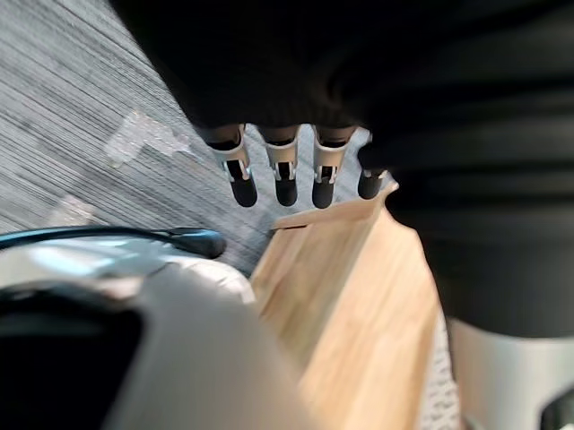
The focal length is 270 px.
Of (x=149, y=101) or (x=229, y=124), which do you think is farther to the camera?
(x=149, y=101)

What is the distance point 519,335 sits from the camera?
6.5 centimetres

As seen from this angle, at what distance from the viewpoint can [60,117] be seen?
0.584m

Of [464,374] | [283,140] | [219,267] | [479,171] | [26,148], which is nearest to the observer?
[479,171]

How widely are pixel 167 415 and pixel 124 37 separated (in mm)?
789

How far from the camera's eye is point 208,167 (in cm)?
66.2

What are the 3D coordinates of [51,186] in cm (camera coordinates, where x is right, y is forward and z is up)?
(-51.9, 58.0, 7.8)

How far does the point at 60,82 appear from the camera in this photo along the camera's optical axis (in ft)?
1.916

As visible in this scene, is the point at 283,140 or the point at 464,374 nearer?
the point at 464,374

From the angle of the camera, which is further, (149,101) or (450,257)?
(149,101)

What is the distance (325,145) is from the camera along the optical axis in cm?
14.3

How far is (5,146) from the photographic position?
0.558m

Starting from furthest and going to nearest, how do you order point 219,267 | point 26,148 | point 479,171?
1. point 26,148
2. point 219,267
3. point 479,171

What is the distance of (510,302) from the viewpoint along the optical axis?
63 millimetres

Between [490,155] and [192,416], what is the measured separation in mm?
134

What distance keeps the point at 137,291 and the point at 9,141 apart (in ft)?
2.269

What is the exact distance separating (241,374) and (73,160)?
67.6cm

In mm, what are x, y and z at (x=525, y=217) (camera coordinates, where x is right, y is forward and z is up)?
(46, 54, 1)

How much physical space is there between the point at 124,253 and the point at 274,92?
16.5 cm

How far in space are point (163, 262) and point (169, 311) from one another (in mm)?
49

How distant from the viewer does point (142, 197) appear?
62.2cm

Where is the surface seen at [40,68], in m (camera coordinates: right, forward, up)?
(-0.544, 0.575, 0.332)

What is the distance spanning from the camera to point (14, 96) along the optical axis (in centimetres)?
56.2
